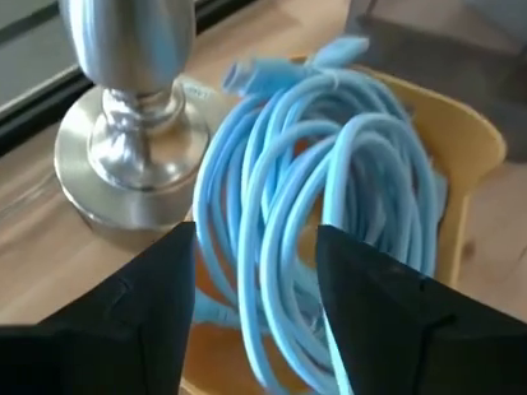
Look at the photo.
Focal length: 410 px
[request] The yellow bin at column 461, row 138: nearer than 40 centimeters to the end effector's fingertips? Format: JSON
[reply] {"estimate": true}
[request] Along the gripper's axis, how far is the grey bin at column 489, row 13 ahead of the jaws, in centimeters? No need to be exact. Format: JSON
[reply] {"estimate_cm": 33}
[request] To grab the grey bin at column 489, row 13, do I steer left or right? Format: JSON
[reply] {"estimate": "right"}
